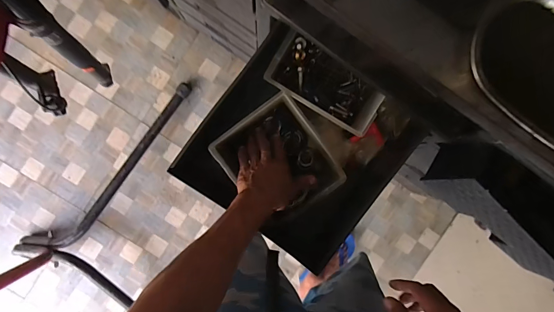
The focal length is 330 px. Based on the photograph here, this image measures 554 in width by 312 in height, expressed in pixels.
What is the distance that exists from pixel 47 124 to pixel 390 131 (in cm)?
116.5

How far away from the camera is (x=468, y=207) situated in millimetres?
590

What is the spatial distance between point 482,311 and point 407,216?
19.27 inches

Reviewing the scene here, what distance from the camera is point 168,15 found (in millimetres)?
1188

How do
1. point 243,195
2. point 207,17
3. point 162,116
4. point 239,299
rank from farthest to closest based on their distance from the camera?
1. point 162,116
2. point 207,17
3. point 239,299
4. point 243,195

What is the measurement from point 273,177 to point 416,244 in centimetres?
98.2

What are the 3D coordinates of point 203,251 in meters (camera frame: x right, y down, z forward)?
(-0.086, 0.112, 0.391)

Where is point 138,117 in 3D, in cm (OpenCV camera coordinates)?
(-50.5, -13.9, 121.7)

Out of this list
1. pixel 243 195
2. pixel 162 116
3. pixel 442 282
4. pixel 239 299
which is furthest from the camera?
pixel 442 282

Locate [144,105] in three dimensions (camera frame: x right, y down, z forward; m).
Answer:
(-0.483, -0.184, 1.220)

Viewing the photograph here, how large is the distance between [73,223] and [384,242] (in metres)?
1.173

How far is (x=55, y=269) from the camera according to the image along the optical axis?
1203 mm

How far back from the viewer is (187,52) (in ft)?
3.961

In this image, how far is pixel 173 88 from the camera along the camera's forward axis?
3.958ft

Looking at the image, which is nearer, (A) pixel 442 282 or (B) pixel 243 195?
(B) pixel 243 195

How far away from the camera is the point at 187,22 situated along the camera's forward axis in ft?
3.889

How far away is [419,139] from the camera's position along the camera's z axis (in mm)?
534

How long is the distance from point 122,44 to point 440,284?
149.9 cm

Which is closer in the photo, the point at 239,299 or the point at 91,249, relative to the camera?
the point at 239,299

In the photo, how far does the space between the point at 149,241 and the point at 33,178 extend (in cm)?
46.3

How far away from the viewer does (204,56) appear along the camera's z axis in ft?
3.954

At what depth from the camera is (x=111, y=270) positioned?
124.8 cm

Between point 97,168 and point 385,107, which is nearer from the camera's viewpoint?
point 385,107
